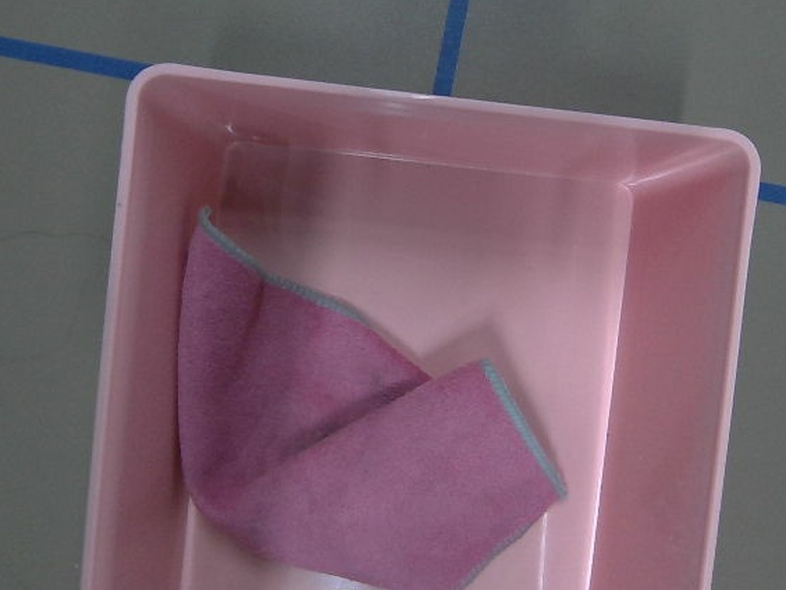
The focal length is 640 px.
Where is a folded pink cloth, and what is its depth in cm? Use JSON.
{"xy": [347, 479], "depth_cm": 31.8}
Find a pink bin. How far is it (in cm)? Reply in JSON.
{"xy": [679, 355], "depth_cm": 29.0}
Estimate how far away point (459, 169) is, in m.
0.347
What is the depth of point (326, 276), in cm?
34.6
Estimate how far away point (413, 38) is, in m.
0.346
